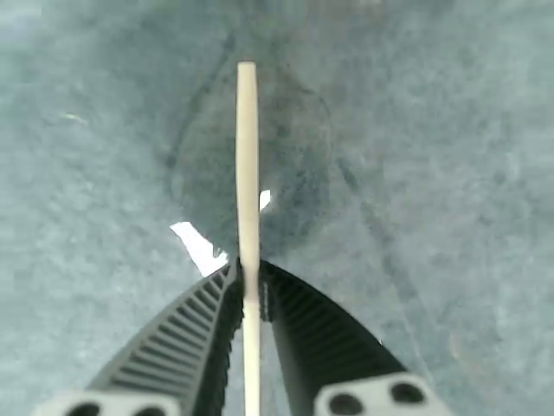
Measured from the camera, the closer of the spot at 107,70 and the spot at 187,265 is the spot at 107,70.
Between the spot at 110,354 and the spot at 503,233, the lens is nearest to the spot at 503,233.
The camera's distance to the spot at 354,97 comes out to 10 centimetres.
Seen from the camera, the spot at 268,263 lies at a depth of 13 centimetres.
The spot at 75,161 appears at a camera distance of 11 centimetres.
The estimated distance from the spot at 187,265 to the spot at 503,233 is 10 centimetres.
